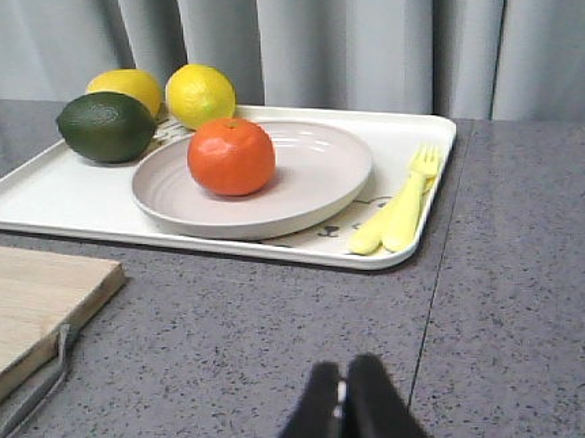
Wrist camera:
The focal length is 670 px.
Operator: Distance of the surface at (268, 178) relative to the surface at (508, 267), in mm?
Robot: 210 mm.
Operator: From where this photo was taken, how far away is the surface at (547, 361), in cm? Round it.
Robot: 36 cm.
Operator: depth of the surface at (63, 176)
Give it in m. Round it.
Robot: 0.63 m.
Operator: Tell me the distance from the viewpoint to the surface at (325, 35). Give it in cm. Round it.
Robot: 72 cm.
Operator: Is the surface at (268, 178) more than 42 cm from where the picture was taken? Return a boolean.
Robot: True
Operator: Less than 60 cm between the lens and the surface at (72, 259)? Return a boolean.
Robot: True
